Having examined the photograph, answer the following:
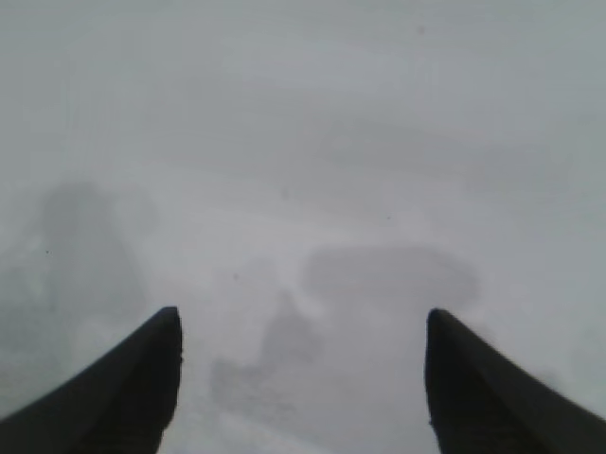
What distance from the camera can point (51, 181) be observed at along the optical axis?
0.31m

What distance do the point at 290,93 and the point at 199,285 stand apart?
12.9 centimetres

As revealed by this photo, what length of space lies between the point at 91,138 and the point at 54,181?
36mm

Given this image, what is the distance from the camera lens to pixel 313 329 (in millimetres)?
263

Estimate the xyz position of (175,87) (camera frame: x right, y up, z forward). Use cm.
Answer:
(-8.5, 8.4, 31.7)

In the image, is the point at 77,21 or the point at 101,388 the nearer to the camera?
the point at 101,388

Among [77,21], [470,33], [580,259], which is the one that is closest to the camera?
[580,259]

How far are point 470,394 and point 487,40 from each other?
0.834ft

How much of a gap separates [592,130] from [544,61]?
0.05 m

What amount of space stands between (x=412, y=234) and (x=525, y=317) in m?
0.07

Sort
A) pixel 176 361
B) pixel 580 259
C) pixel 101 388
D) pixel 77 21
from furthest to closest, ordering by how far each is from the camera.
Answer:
pixel 77 21 > pixel 580 259 > pixel 176 361 > pixel 101 388

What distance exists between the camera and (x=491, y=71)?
281mm

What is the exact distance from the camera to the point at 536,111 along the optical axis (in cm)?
27.1

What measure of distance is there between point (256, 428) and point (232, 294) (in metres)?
0.07

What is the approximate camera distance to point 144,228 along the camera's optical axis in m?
0.29

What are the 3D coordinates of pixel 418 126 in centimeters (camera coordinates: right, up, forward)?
(6.5, 5.2, 28.1)

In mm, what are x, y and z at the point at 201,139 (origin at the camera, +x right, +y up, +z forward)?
(-65, 48, 304)

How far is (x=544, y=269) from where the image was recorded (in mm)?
250

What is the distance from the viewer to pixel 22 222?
310 mm

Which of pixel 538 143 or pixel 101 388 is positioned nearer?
pixel 101 388

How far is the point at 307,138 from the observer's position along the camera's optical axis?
0.29 meters

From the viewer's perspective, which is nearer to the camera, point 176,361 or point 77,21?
point 176,361

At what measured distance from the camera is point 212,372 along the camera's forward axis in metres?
0.27
